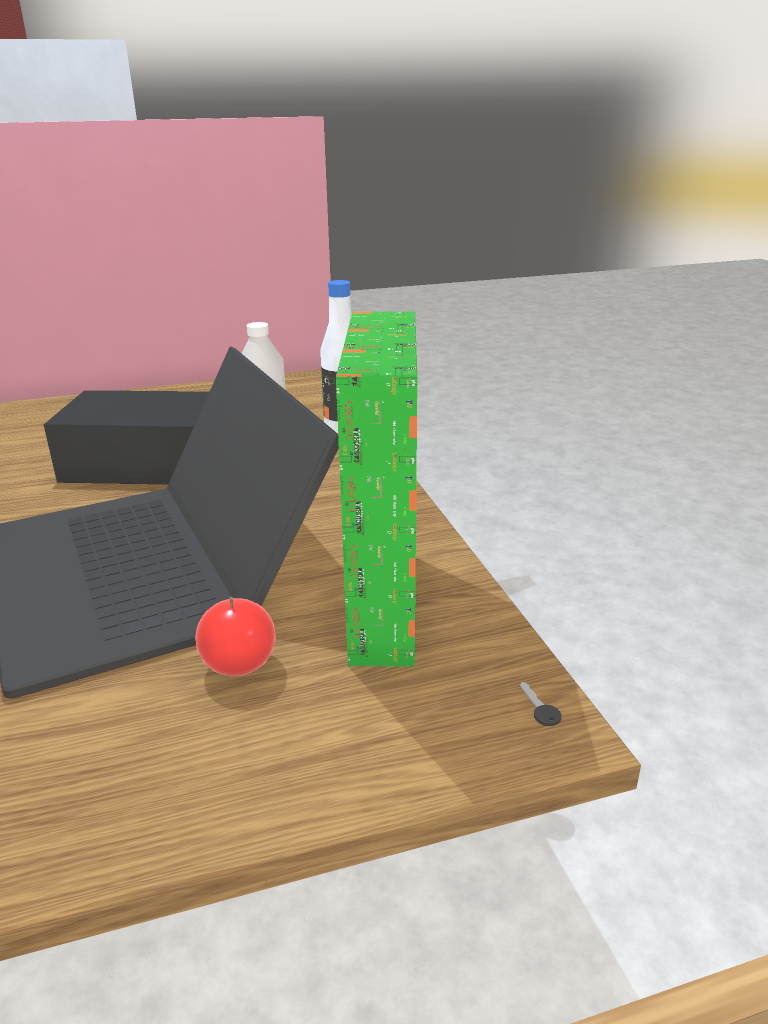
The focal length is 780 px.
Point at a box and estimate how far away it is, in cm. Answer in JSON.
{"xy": [379, 485], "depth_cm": 61.9}
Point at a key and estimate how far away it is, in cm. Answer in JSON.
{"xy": [541, 709], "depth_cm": 65.0}
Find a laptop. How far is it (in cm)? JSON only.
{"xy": [163, 541], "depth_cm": 88.2}
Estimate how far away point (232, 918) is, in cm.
125.2
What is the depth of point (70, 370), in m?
1.340
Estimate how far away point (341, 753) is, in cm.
61.3
